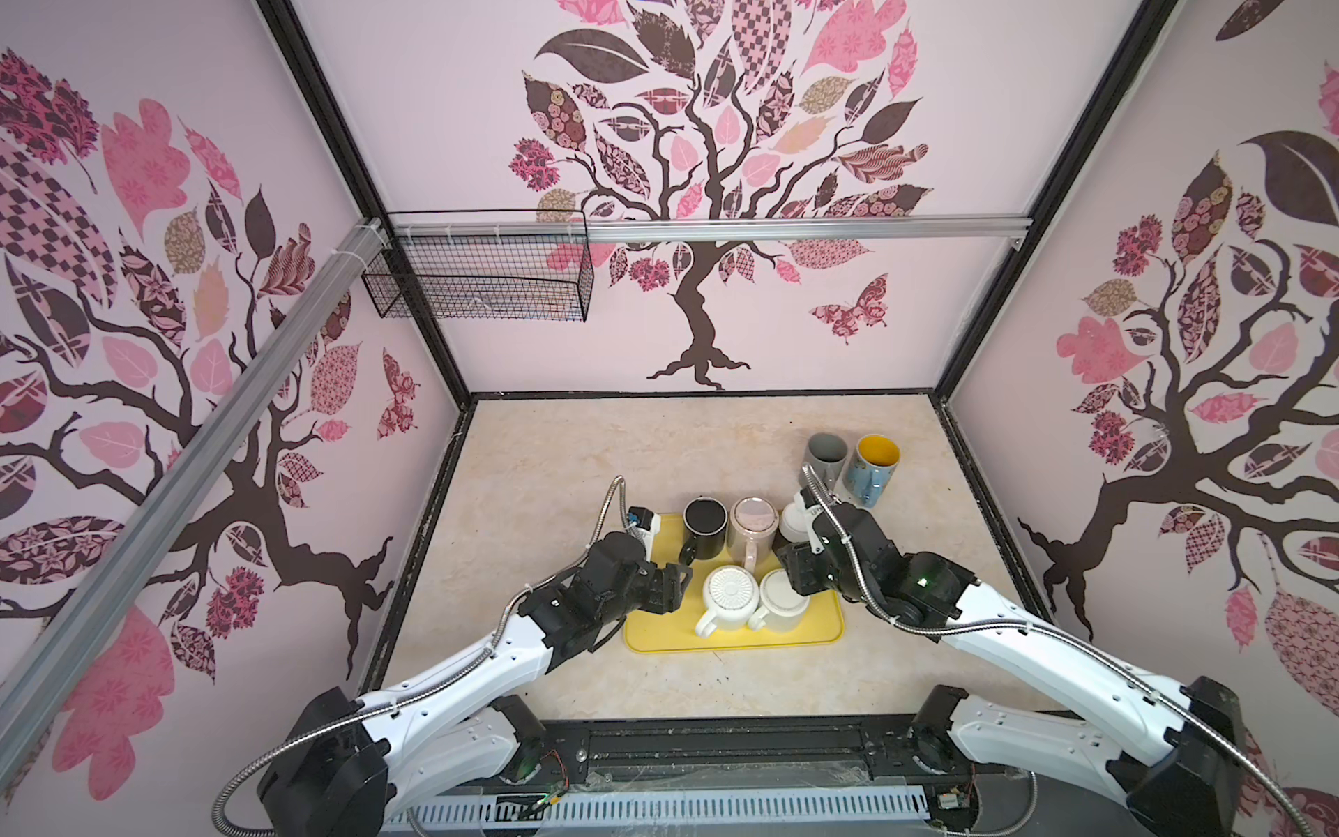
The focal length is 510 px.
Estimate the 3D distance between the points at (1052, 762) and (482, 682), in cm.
59.1
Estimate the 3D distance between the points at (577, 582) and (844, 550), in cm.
32.1
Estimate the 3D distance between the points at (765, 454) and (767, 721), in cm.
53.1
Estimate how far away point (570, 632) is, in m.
0.565
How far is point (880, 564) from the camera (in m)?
0.575
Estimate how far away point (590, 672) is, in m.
0.836
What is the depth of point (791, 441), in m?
1.147
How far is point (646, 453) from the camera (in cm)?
112.8
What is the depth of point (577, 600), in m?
0.624
